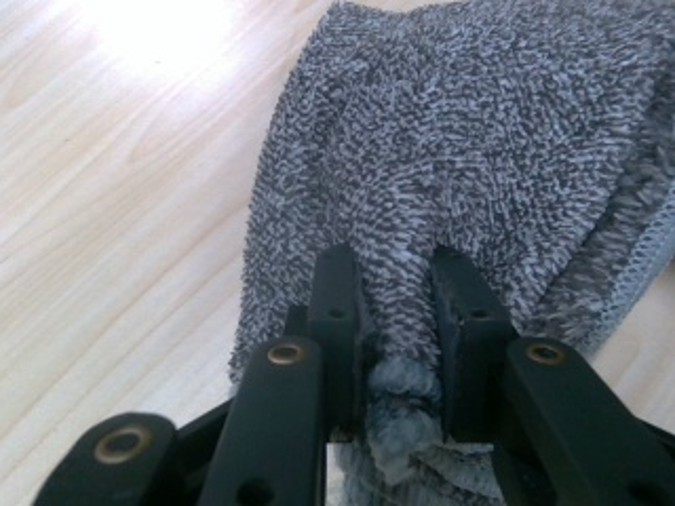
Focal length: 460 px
the point at 543,87 depth (from camera) - 4 inches
extra camera distance the point at 20,332 compared to the point at 486,361 - 4 inches
camera-to-point at 509,140 distance - 4 inches
farther from camera (the point at 490,220 vs the point at 74,321) - the point at 74,321
the point at 399,323 depth - 4 inches
